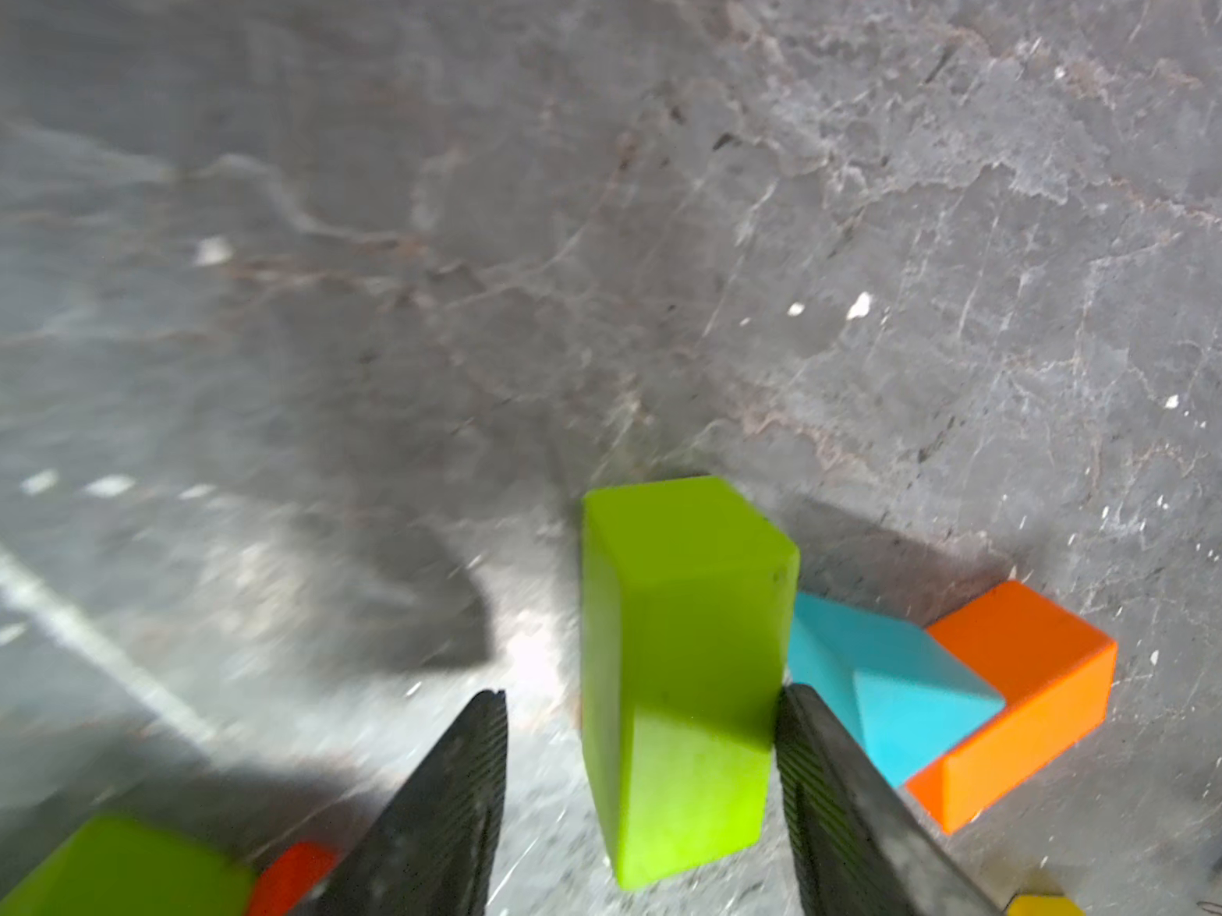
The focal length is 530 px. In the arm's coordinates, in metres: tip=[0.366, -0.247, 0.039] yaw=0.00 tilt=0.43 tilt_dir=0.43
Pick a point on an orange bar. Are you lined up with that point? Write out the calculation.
Orange bar: pixel (1029, 693)
Going straight down, the gripper lands at: (642, 729)
Gap right in the image ≈ 0.097 m
Gap up in the image ≈ -0.018 m (as if seen from straight overhead; perspective puts the point's pixel above the landing spot)
Image right, in the arm's axes = (cos(yaw), sin(yaw)) = (cos(0.00), sin(0.00)) = (1.000, 0.000)
Image up, in the arm's axes = (-sin(yaw), cos(yaw)) = (0.000, 1.000)
Move = gap right × image right + gap up × image up = 0.097 × (1.000, 0.000) + (-0.018) × (0.000, 1.000) = (0.097, -0.018) m
Target = tip + move = (0.366, -0.247) + (0.097, -0.018) = (0.463, -0.265) m
Distance to move = √(0.097² + (-0.018)²) = 0.099 m
Lined up (within 0.02 m)? 0.099 ≥ 0.02, so no
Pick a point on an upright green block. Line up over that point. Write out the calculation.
Upright green block: pixel (684, 670)
Going straight down, the gripper lands at: (642, 729)
Gap right in the image ≈ 0.003 m
Gap up in the image ≈ 0.019 m
Image right, in the arm's axes = (cos(yaw), sin(yaw)) = (cos(0.00), sin(0.00)) = (1.000, 0.000)
Image up, in the arm's axes = (-sin(yaw), cos(yaw)) = (0.000, 1.000)
Move = gap right × image right + gap up × image up = 0.003 × (1.000, 0.000) + 0.019 × (0.000, 1.000) = (0.003, 0.019) m
Target = tip + move = (0.366, -0.247) + (0.003, 0.019) = (0.369, -0.228) m
Distance to move = √(0.003² + 0.019²) = 0.019 m
Already lined up (within 0.02 m)? 0.019 < 0.02, so yes
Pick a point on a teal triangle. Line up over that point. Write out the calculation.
Teal triangle: pixel (887, 693)
Going straight down, the gripper lands at: (642, 729)
Gap right in the image ≈ 0.047 m
Gap up in the image ≈ 0.000 m
Image right, in the arm's axes = (cos(yaw), sin(yaw)) = (cos(0.00), sin(0.00)) = (1.000, 0.000)
Image up, in the arm's axes = (-sin(yaw), cos(yaw)) = (0.000, 1.000)
Move = gap right × image right + gap up × image up = 0.047 × (1.000, 0.000) + 0.000 × (0.000, 1.000) = (0.047, 0.000) m
Target = tip + move = (0.366, -0.247) + (0.047, 0.000) = (0.413, -0.247) m
Distance to move = √(0.047² + 0.000²) = 0.047 m
Already lined up (within 0.02 m)? 0.047 ≥ 0.02, so no
